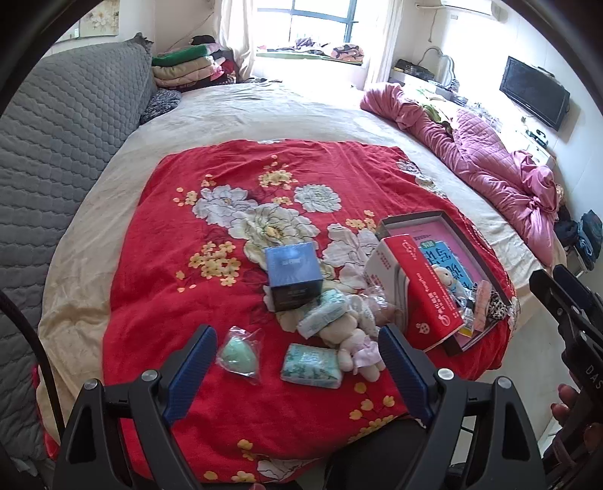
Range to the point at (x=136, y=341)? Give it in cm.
around 27.5 cm
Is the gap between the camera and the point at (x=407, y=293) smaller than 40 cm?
yep
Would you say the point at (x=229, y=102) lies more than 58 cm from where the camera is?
yep
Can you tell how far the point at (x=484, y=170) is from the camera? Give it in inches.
around 26.2 in
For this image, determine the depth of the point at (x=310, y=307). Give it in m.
around 0.326 m
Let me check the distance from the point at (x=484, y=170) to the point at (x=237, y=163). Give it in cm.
around 94.1 cm
